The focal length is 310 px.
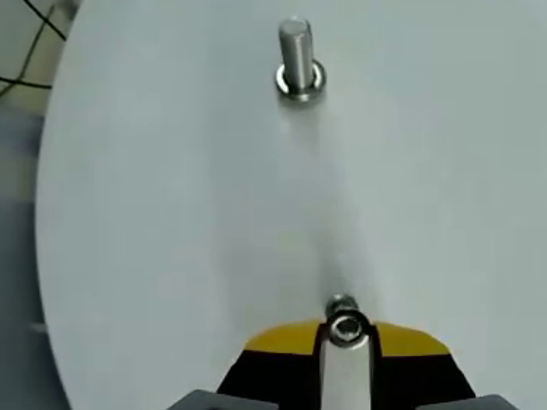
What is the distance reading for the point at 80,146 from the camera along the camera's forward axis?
24.0 cm

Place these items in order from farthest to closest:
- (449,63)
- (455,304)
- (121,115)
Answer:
(121,115)
(449,63)
(455,304)

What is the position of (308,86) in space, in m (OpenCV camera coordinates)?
(0.021, -0.079, 0.195)

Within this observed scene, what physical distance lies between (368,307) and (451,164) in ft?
0.367

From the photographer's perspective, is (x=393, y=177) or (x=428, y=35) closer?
(x=393, y=177)

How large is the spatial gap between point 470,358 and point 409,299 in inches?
2.46

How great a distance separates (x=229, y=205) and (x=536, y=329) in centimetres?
23.5

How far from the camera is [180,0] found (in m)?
0.266

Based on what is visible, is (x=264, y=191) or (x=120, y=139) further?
(x=120, y=139)

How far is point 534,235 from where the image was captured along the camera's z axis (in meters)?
0.162

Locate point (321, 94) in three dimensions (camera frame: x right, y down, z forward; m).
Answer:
(0.033, -0.080, 0.212)

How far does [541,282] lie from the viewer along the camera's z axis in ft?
0.504

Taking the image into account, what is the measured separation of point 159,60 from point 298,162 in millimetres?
165

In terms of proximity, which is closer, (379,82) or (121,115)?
(379,82)

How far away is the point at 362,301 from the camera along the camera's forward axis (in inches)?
6.93

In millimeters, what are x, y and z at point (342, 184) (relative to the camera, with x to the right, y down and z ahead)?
(44, -13, 194)

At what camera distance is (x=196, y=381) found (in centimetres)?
18.1

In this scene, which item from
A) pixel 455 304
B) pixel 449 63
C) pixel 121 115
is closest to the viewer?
pixel 455 304

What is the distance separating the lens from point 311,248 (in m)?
0.189

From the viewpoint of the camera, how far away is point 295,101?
0.213 meters

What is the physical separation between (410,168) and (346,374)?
140 mm

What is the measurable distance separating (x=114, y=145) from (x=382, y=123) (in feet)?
0.698

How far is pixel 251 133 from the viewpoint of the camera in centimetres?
21.3
